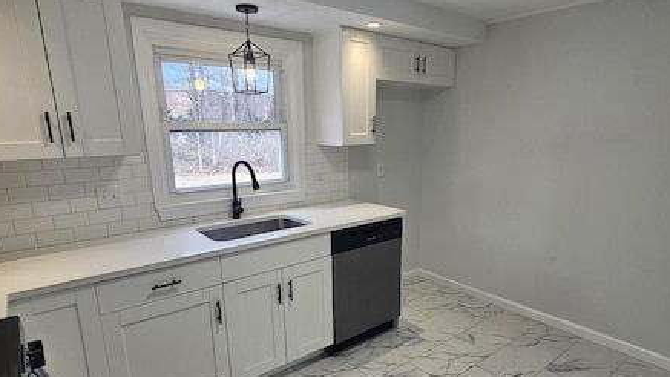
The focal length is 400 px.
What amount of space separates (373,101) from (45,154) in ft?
6.58

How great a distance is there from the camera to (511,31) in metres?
3.03

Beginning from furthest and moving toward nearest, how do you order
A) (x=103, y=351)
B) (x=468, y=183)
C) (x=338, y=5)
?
(x=468, y=183) > (x=338, y=5) > (x=103, y=351)

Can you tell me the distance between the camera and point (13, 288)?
5.23ft

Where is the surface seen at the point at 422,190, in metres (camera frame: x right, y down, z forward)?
(0.89, 0.03, 3.93)

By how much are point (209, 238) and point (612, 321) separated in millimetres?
2767

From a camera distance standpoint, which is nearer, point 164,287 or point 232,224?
point 164,287

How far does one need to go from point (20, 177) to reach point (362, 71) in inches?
81.3

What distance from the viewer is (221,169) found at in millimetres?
2801

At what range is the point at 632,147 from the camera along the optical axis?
2434 mm

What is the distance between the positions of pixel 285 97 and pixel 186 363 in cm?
187

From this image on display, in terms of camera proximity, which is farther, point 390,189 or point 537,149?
point 390,189

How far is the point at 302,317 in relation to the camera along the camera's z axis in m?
2.43

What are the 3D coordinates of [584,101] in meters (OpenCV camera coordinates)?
(1.70, -0.58, 2.65)

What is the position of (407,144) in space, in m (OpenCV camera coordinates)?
(0.70, -0.40, 3.78)

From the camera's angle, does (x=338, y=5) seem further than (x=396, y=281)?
No

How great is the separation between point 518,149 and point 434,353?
5.53ft

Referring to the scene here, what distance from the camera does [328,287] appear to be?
2.52 metres

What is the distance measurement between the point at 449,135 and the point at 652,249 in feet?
5.80

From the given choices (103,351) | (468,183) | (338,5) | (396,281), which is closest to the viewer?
(103,351)

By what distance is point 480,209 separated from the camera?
134 inches

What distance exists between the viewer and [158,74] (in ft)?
8.23

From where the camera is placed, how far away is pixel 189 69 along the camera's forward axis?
263cm
